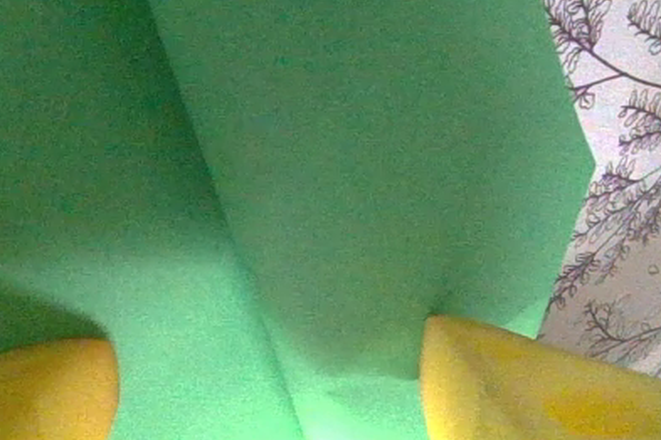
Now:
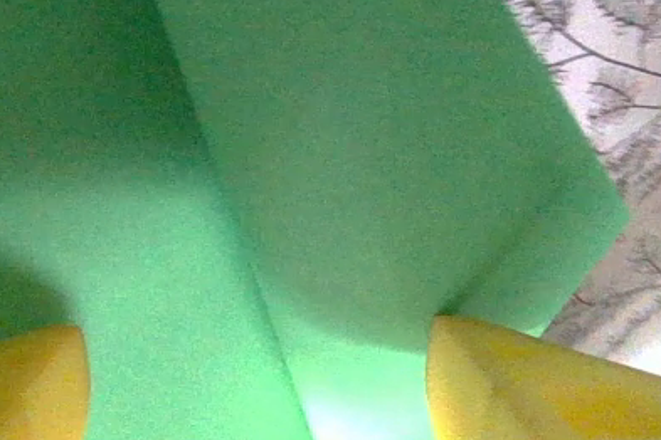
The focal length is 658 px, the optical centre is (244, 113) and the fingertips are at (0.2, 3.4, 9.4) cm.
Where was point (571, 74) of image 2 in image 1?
[598, 97]
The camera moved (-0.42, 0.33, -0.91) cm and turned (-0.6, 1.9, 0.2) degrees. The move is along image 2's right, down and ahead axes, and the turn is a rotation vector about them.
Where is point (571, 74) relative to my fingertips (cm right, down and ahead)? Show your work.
Match in image 1: (598, 97)
Lens distortion: small
With the camera's turn undone = (598, 97) rotated by (0.6, -1.9, -0.2) degrees = (570, 89)
Parallax in y = 89 - 74 = 15 px
Pixels from centre = 89 - 113 = -24 px
Depth = (focal length × move down - pixels from centre × move ahead) / parallax = (658 × 0.33 - (-24) × (-0.91)) / 15 = (217.14 - 21.84) / 15 = 195.3 / 15 = 13.0 cm
Right of the camera = (x - centre x) × depth / focal length = (571 - 244) × 13.0 / 658 = 6.5 cm
Down from the camera = (y - centre y) × depth / focal length = (74 - 113) × 13.0 / 658 = -0.8 cm
From the fingertips = (right, down, depth) - fingertips = (6.5, -0.8, 13.0) - (0.2, 3.4, 9.4) = (6.3, -4.2, 3.6) cm
Between the fingers? no
